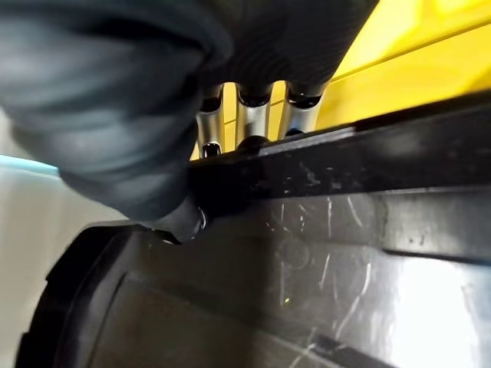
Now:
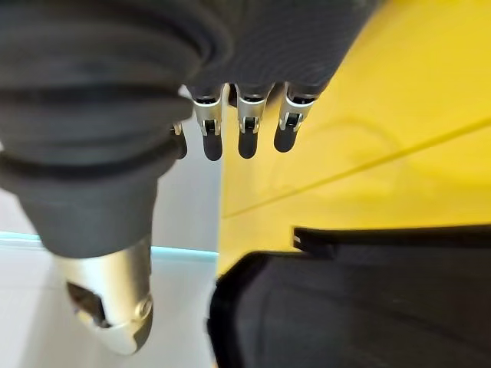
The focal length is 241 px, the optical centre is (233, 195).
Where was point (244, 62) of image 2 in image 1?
on the gripper
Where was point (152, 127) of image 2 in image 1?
on the gripper
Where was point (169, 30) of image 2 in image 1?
on the gripper
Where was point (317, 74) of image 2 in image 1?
on the gripper
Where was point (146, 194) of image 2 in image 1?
on the gripper
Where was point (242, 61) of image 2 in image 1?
on the gripper
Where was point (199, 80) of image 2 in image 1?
on the gripper
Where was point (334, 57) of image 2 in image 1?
on the gripper
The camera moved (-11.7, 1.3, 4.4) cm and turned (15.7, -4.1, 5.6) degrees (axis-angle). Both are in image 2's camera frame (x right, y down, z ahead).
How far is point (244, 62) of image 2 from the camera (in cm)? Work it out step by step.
Same point in image 1: it moves with the camera, so can't triangulate
Estimated depth ≈ 7.0 cm
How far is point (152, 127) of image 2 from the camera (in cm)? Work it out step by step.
Same point in image 1: it moves with the camera, so can't triangulate
Estimated depth ≈ 6.2 cm
